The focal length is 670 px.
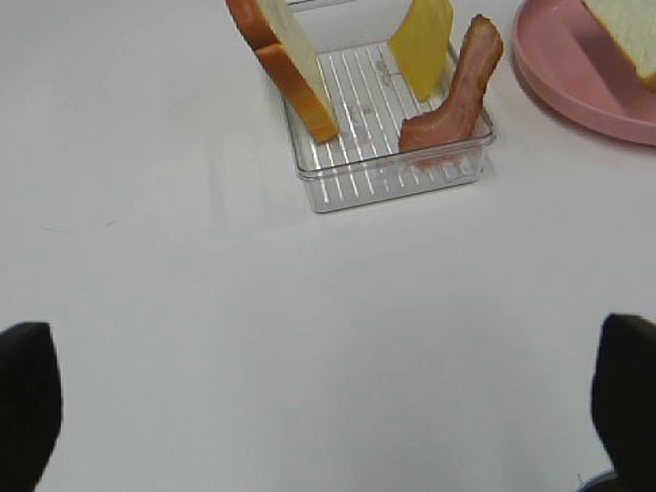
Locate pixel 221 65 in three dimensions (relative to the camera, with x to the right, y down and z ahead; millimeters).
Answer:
(-92, -156, 565)

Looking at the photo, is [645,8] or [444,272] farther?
[645,8]

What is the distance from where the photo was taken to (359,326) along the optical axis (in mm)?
410

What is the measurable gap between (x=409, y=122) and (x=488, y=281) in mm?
129

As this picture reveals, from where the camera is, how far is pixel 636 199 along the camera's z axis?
1.473ft

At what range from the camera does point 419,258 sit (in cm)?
43.5

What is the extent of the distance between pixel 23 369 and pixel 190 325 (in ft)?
1.034

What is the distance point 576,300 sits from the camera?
40.9cm

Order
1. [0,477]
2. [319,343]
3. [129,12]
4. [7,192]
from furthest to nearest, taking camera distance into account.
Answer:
1. [129,12]
2. [7,192]
3. [319,343]
4. [0,477]

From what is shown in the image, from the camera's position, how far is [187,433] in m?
0.380

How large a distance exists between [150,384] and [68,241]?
13.2 centimetres

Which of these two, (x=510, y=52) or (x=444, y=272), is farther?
(x=510, y=52)

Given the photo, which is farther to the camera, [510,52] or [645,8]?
[510,52]

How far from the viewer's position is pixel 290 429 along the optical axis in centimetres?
37.7

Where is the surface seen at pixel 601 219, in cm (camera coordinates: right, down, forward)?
(18.0, -1.8, 44.2)

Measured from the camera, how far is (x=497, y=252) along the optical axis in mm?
433

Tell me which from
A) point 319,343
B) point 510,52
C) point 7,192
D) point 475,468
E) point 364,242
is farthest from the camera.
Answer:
point 510,52

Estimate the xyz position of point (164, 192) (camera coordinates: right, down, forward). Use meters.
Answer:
(-0.119, -0.039, 0.485)

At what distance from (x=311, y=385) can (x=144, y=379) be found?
0.099 metres

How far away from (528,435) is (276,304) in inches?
6.39

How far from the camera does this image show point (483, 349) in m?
0.395

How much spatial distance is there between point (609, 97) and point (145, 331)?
0.373 meters

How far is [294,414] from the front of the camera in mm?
381
